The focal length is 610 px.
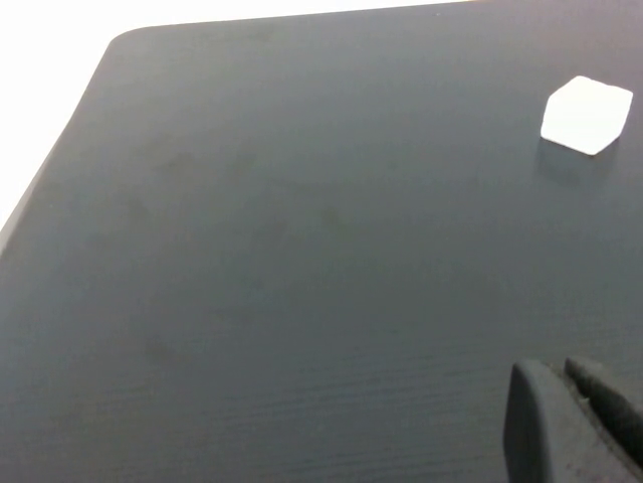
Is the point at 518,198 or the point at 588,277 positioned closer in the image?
the point at 588,277

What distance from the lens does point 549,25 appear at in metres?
0.512

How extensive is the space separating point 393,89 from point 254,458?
0.989ft

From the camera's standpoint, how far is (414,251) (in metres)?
0.298

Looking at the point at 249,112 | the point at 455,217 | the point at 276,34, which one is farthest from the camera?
the point at 276,34

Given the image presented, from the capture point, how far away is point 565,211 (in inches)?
12.42

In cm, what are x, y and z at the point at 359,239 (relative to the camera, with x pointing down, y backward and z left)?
(-0.4, -30.8, -1.8)

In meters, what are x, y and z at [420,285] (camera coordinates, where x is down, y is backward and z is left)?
(0.017, -0.280, -0.044)

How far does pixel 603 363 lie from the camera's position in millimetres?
238

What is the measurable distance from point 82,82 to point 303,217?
29.3cm

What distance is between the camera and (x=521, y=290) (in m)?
0.273

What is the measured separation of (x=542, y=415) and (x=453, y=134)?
311 millimetres

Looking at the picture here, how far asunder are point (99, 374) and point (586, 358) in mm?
194

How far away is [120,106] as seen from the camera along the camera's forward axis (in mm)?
446

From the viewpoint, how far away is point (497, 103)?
16.21 inches

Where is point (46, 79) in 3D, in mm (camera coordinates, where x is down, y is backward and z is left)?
(-152, -561, 252)

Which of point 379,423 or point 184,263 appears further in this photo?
point 184,263

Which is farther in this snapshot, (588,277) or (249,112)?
(249,112)

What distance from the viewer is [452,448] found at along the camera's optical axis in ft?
0.703

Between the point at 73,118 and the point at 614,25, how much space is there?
1.407 feet

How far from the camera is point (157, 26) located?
572mm

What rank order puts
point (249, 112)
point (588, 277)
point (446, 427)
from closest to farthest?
point (446, 427)
point (588, 277)
point (249, 112)

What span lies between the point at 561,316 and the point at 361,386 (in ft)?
0.302
